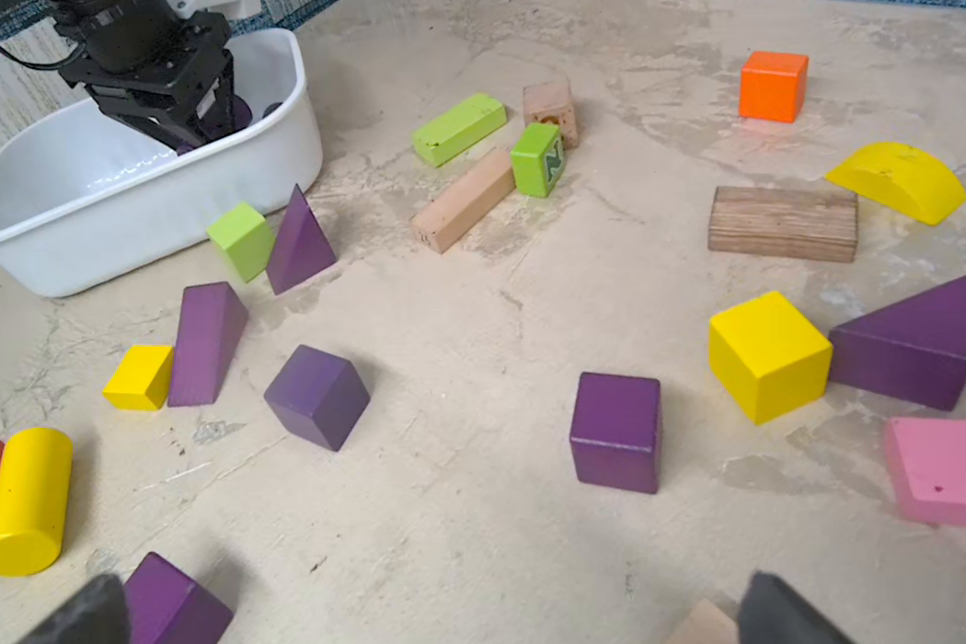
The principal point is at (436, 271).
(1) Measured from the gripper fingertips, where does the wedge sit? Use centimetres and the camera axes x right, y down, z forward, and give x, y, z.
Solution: [-12.5, -1.2, 24.2]
